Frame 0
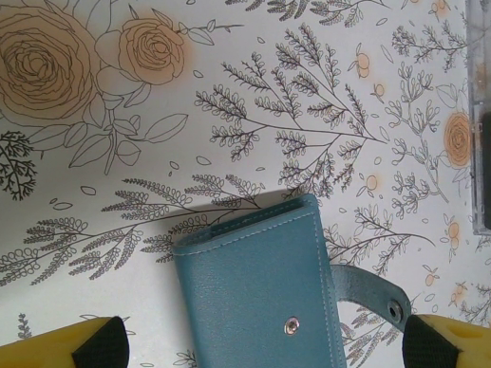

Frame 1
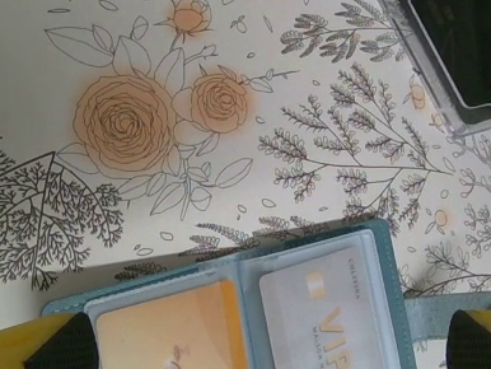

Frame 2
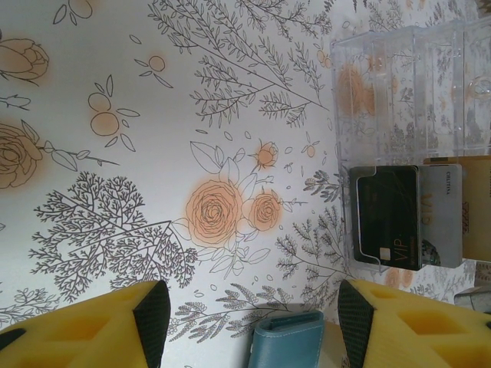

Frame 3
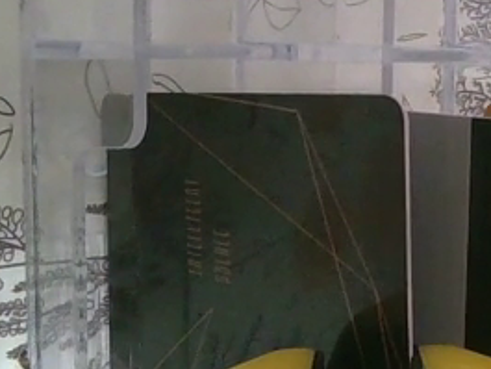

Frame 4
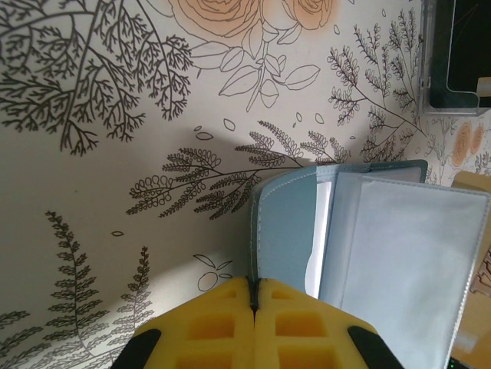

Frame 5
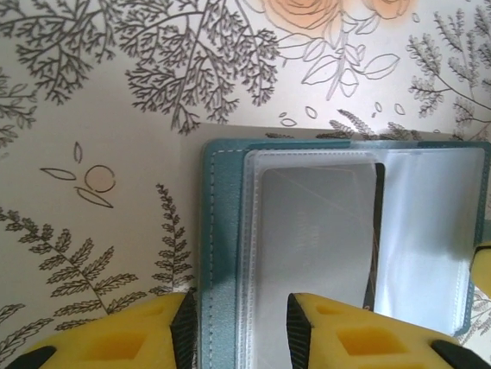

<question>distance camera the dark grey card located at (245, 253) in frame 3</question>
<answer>Approx. 4.1 inches</answer>
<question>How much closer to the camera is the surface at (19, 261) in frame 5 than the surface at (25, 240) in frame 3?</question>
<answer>1.9 inches</answer>
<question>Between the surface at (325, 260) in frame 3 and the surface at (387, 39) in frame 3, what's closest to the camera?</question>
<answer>The surface at (325, 260) in frame 3</answer>
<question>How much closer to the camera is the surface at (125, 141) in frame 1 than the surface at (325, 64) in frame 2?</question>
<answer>2.0 inches</answer>
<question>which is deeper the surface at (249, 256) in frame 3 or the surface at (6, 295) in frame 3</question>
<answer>The surface at (6, 295) in frame 3</answer>
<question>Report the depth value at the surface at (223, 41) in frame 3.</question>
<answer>Approx. 5.5 inches</answer>
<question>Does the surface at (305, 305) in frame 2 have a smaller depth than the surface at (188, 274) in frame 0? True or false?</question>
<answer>False</answer>
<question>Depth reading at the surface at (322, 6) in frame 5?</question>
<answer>Approx. 4.5 inches</answer>
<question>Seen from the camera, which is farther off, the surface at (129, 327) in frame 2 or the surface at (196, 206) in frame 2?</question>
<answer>The surface at (196, 206) in frame 2</answer>
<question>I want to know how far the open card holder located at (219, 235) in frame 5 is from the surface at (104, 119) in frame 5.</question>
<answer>Approx. 1.8 inches</answer>
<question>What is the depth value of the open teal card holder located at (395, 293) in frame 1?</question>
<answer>Approx. 9.3 inches</answer>
